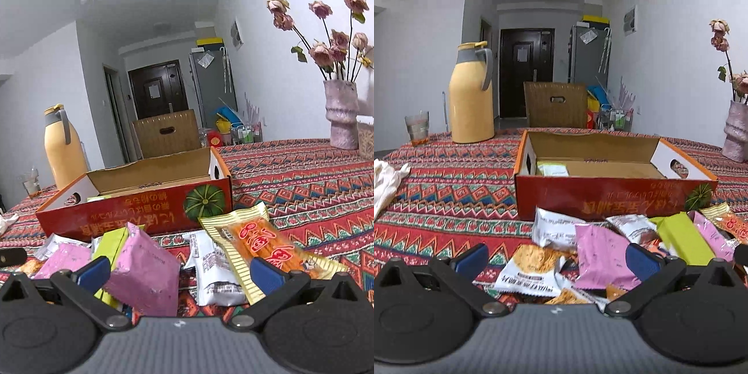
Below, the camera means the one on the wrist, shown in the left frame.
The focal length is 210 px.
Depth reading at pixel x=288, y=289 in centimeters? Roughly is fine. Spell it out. seven centimetres
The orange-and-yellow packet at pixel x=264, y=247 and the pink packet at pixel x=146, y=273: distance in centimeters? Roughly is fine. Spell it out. twelve centimetres
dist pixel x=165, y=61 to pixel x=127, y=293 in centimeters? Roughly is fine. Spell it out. five hundred sixteen centimetres
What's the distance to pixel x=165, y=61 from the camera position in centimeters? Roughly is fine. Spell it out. four hundred thirty-three centimetres
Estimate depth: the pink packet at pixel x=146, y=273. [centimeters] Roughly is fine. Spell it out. sixteen centimetres
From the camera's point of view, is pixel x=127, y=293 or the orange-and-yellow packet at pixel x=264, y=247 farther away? the orange-and-yellow packet at pixel x=264, y=247
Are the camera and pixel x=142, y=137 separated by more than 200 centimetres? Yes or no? no
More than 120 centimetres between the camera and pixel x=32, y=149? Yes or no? yes
